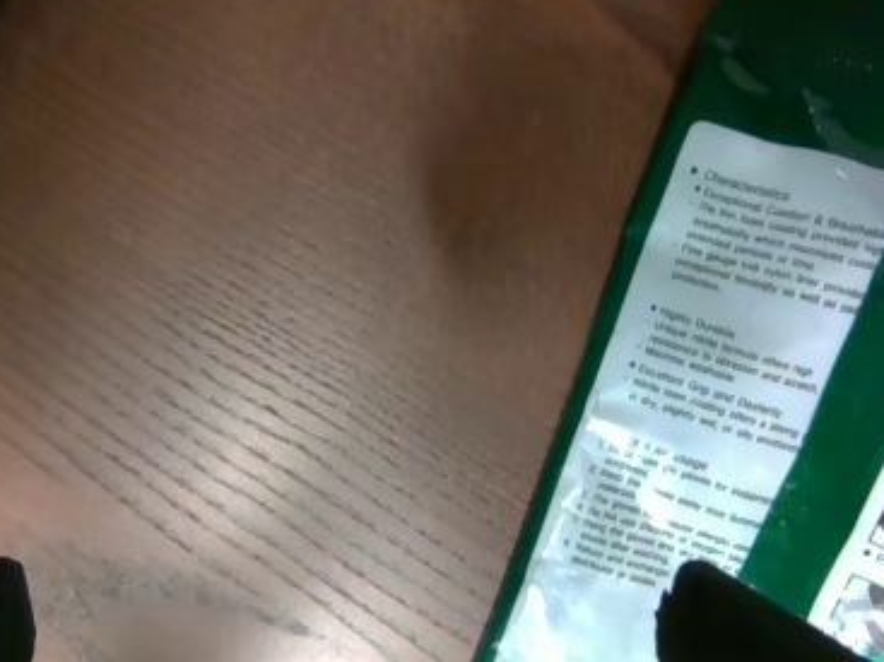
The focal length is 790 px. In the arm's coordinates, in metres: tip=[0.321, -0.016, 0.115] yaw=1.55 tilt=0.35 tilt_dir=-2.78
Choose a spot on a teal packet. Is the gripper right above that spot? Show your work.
Teal packet: pixel (832, 427)
Going straight down, the gripper lands at: (393, 389)
Gap right in the image ≈ 0.107 m
Gap up in the image ≈ -0.001 m
Image right, in the arm's axes = (cos(yaw), sin(yaw)) = (cos(1.55), sin(1.55)) = (0.021, 1.000)
Image up, in the arm's axes = (-sin(yaw), cos(yaw)) = (-1.000, 0.021)
Move = gap right * image right + gap up * image up = 0.107 * (0.021, 1.000) + (-0.001) * (-1.000, 0.021) = (0.003, 0.107) m
Target = tip + move = (0.321, -0.016) + (0.003, 0.107) = (0.324, 0.091) m
Distance to move = sqrt(0.003^2 + 0.107^2) = 0.107 m
Lined up (within 0.02 m)? 0.107 >= 0.02, so no
